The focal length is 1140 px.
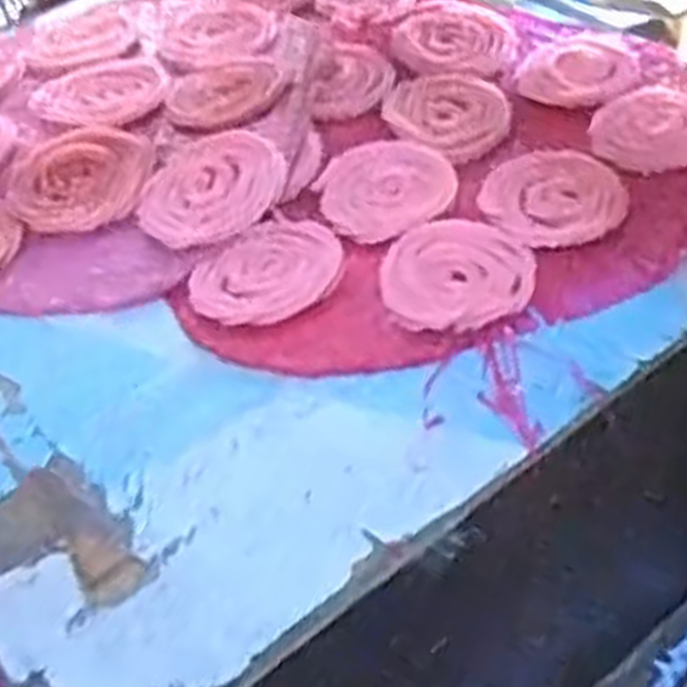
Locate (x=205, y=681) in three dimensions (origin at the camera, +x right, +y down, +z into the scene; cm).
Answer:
(-5.1, 12.7, 44.3)

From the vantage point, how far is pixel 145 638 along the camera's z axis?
18.25 inches

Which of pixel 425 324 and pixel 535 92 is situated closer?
pixel 425 324

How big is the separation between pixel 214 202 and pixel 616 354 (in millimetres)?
251

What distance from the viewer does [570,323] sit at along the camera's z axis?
0.555 m

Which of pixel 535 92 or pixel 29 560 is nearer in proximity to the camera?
pixel 29 560

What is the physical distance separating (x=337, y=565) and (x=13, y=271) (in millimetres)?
284

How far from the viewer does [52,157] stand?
0.697 m

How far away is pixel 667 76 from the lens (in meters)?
0.709

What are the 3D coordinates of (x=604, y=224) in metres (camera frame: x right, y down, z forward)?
(0.140, -0.064, 0.598)

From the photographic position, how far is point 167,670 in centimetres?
45.0

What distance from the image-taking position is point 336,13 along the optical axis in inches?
31.78

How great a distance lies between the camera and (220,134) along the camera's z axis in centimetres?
68.8

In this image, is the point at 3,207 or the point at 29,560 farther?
the point at 3,207

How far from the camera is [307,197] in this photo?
65.4 centimetres

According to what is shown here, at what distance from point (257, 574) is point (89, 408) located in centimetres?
13.5

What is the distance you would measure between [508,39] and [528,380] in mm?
311

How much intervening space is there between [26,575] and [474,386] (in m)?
0.209

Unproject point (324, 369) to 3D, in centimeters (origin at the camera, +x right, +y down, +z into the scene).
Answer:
(-0.9, 1.2, 55.6)

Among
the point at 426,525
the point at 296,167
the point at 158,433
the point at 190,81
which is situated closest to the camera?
the point at 426,525

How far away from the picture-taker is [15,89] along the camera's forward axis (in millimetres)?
784

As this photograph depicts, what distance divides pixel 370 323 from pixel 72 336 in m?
0.158

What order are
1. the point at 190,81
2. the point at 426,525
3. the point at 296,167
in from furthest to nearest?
the point at 190,81 → the point at 296,167 → the point at 426,525
